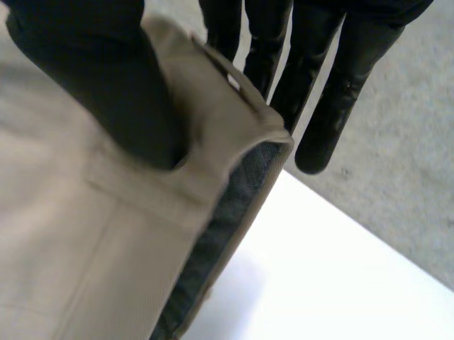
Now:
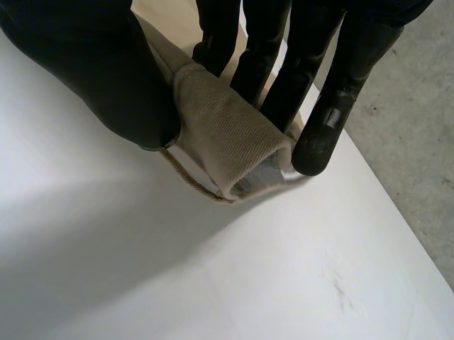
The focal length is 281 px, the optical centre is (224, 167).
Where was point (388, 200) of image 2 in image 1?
[404, 262]
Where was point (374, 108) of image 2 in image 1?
[346, 172]
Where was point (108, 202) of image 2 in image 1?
out of view
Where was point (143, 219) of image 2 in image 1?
out of view
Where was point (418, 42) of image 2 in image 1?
[358, 103]
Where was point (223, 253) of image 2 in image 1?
out of view
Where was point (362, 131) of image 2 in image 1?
[345, 197]
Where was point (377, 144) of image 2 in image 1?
[364, 205]
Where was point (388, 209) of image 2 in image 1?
[410, 274]
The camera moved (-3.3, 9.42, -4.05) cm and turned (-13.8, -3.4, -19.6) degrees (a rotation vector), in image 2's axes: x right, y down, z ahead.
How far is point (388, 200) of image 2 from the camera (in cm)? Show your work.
Same point in image 1: (404, 262)
Lens distortion: small
Corrected for the turn = (404, 262) rotated by (13.8, 3.4, 19.6) degrees = (383, 249)
Shift in y = 249 − 200 = 49 px
Pixels from centre = 249 − 167 = 82 px
Depth = (focal length × move down − pixels from centre × move ahead) ÷ shift = (281 × 9.42 − 82 × (-4.05)) ÷ 49 = (2647.02 − (-332.1)) ÷ 49 = 2979.12 ÷ 49 = 60.8 cm
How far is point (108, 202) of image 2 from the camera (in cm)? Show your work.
Same point in image 1: out of view, so can't triangulate
Depth by eye ≈ 20.1 cm
